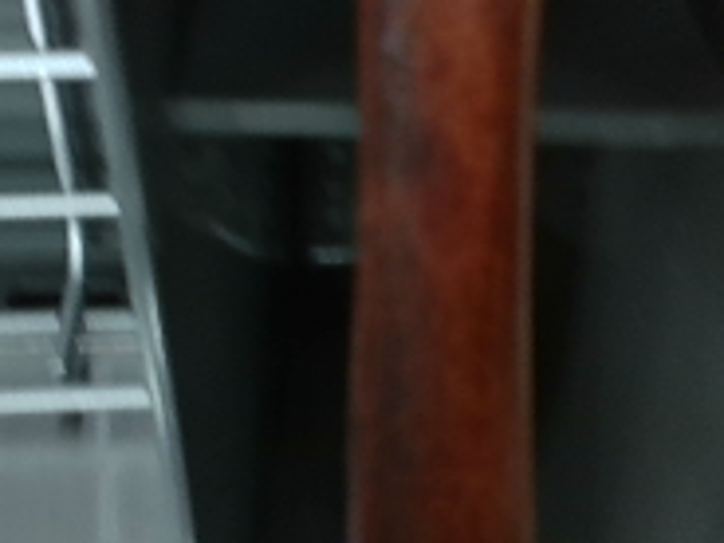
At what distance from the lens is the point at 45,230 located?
238 millimetres

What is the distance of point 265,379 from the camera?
175mm

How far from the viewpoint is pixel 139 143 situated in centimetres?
8.7

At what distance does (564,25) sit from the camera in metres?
0.10

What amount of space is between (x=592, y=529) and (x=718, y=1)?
3.14 inches

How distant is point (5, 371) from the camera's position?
21.8 cm

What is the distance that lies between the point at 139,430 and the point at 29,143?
0.06 meters

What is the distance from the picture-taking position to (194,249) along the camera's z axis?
0.11m

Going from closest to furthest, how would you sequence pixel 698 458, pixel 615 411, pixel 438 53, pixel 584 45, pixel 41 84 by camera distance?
pixel 438 53 < pixel 584 45 < pixel 698 458 < pixel 615 411 < pixel 41 84

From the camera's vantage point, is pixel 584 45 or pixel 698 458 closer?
pixel 584 45

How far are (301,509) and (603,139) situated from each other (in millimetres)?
108

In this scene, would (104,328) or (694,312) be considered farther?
(104,328)

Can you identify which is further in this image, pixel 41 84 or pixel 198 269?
pixel 41 84

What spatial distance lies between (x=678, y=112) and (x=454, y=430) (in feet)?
0.11

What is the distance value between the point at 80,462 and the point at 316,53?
12.2cm

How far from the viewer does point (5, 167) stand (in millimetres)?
233

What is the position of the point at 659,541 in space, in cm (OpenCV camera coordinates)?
(3.3, 3.0, 13.5)

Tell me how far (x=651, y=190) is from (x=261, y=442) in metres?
0.07

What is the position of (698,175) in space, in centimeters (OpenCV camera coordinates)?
(3.3, -0.9, 11.8)

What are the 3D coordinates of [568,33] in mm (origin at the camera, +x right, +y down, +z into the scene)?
(18, -21, 104)

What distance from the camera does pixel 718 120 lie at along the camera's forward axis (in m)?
0.10

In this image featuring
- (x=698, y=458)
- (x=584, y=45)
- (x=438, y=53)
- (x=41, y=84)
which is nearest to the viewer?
(x=438, y=53)

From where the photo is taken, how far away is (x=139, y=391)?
209 mm
